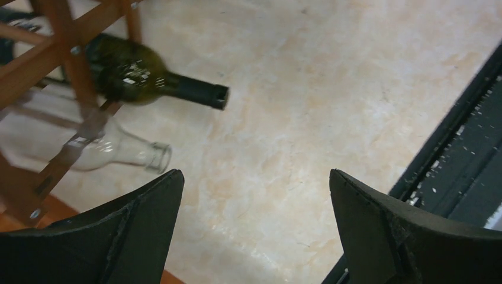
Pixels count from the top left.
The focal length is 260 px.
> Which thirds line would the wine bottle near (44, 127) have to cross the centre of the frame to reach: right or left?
right
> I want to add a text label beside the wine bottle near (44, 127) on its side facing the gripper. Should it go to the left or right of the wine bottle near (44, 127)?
right
